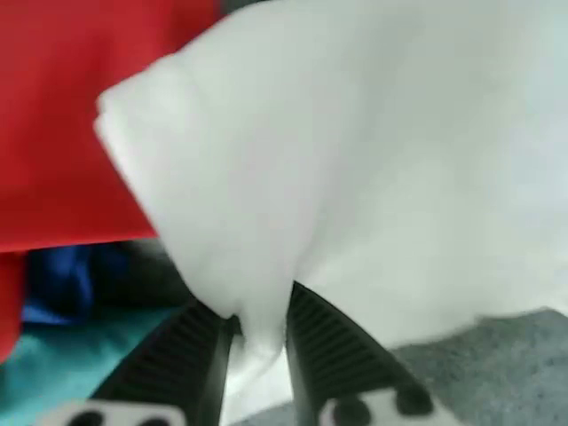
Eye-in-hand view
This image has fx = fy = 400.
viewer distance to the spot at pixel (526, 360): 9 in
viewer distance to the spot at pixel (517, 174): 6 in
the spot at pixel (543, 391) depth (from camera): 9 in
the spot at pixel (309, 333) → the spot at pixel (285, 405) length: 6 in
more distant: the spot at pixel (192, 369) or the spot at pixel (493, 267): the spot at pixel (493, 267)
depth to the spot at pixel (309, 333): 4 in
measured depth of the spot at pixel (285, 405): 9 in
